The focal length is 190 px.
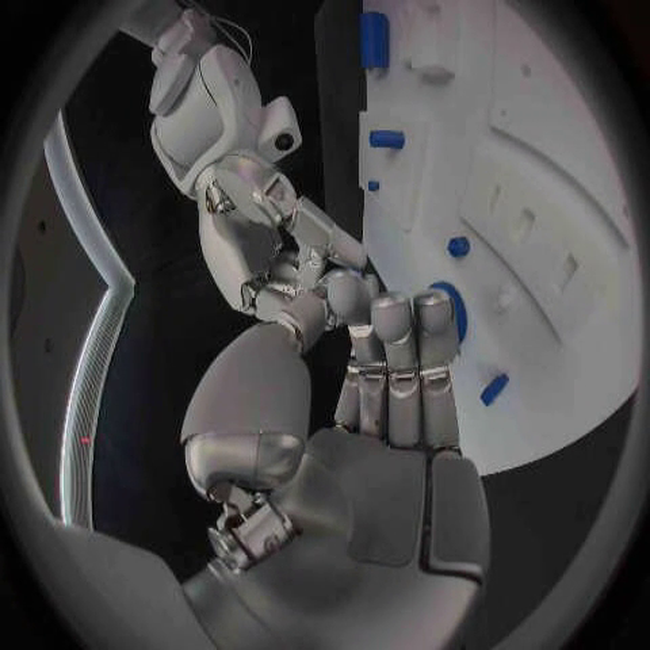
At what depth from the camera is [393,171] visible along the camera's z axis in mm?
186

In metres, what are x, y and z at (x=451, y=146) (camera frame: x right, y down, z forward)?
(0.102, -0.118, 0.105)

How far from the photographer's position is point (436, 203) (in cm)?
14.8

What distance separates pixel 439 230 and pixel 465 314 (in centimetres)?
7.0

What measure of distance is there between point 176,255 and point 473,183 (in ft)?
5.680

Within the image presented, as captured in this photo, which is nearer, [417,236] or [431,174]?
[431,174]

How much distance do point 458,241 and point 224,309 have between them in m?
1.004

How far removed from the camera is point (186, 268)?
1.089m

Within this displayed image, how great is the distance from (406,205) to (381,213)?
0.290ft

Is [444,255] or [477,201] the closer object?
[477,201]

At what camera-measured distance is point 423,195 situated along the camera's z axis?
0.532 ft

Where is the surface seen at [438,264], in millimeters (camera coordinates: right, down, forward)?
(115, -51, 171)

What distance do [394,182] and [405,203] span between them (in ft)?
0.093

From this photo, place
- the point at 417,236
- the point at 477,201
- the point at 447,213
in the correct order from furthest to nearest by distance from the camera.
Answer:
1. the point at 417,236
2. the point at 447,213
3. the point at 477,201

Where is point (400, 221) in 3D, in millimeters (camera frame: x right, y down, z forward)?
(89, -103, 207)

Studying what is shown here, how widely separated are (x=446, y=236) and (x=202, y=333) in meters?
1.026

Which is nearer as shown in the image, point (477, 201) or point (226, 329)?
point (477, 201)

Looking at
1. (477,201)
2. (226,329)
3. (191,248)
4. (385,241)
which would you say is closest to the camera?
(477,201)

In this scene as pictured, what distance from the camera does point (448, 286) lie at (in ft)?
0.517

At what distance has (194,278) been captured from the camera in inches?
40.55

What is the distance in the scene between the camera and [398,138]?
5.73 inches

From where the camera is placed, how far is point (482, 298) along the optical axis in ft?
0.401

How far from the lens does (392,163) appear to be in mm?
182
